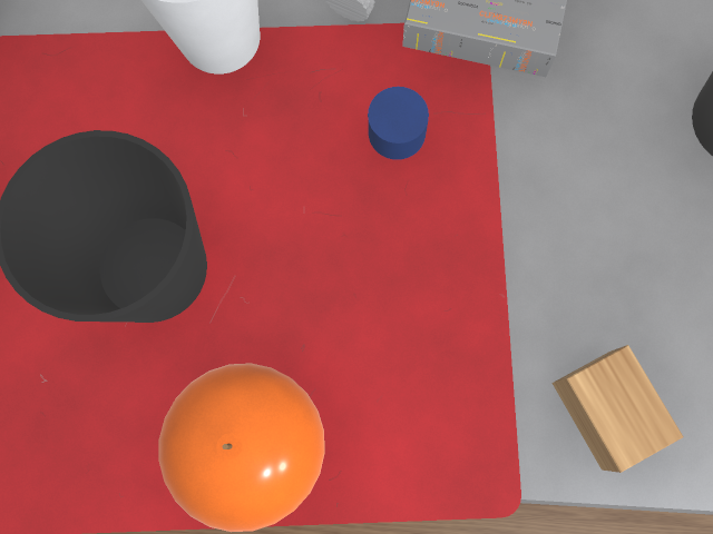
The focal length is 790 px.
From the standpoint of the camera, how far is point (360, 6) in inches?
17.98

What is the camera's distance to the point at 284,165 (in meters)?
0.459

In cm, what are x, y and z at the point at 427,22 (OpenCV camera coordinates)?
(4.0, -13.8, 44.6)

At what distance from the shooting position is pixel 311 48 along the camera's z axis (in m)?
0.475

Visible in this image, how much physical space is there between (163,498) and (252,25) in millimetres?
262

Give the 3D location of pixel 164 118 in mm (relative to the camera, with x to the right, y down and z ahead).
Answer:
(-113, -87, 467)

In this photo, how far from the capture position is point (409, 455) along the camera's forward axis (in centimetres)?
42.3

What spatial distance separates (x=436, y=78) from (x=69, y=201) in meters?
0.218

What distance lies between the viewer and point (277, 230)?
0.451 meters

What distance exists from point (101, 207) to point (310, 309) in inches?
4.88

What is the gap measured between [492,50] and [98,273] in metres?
0.256

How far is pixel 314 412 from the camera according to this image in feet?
1.259

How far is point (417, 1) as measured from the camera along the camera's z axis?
0.449 meters

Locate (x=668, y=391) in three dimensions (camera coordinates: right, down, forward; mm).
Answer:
(171, 68, 429)

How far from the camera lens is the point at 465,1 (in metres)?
0.448

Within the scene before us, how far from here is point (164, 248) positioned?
0.446m
